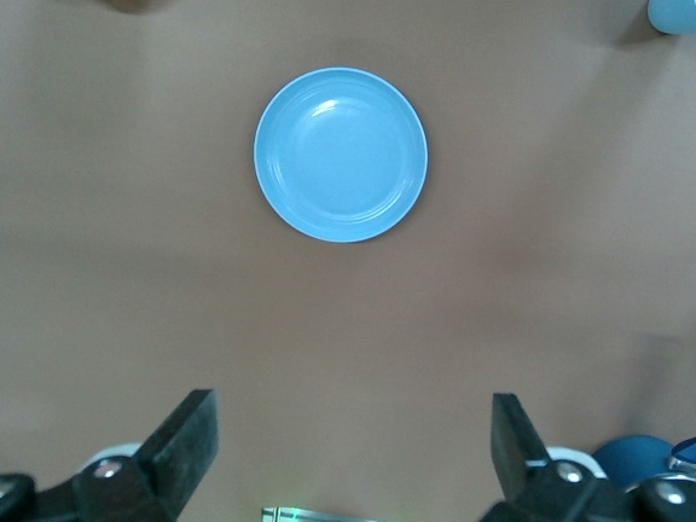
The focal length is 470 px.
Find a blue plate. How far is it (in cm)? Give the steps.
Position in the image: (340, 138)
Edge pixels: (279, 93), (403, 216)
Size in pixels = sqrt((403 - 279)^2 + (216 - 93)^2) = 175 px
Physical size: about 19.9 cm
Depth = focal length * physical size / size in pixels = 470 * 19.9 / 175 = 53.4 cm
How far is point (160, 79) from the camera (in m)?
0.540
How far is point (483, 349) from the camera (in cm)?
60.9
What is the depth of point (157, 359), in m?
0.626
